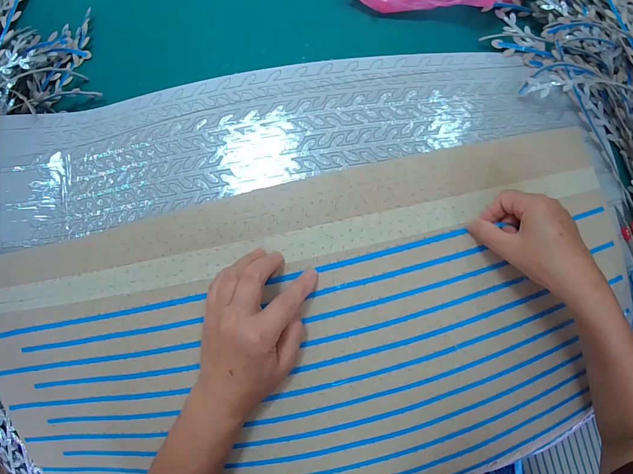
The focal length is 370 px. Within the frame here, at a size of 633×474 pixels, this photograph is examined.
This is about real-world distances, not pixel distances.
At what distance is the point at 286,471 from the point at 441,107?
1.425ft

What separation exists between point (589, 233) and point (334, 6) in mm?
437

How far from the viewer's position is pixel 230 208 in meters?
0.372

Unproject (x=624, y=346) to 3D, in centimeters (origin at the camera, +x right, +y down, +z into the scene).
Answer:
(27.3, 11.1, 23.8)

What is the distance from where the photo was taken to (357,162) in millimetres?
378

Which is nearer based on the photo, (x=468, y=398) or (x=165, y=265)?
(x=468, y=398)

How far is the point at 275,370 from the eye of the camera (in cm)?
31.3

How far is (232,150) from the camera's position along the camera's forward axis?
1.252 ft

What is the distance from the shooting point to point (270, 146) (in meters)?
0.383

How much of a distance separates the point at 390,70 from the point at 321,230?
0.204 metres

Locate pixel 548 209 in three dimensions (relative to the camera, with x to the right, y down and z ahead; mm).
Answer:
(208, -22, 285)

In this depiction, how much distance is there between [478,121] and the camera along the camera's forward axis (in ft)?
1.243

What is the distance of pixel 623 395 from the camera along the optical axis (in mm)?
237

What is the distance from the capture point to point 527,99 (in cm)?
38.0

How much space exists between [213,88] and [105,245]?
0.218 m

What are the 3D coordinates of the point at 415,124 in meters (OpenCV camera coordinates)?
(0.107, -0.124, 0.380)

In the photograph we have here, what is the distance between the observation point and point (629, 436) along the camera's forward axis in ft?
0.755

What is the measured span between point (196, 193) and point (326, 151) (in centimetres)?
14.6

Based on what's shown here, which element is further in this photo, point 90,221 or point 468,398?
point 90,221

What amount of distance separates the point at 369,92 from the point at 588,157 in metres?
0.287
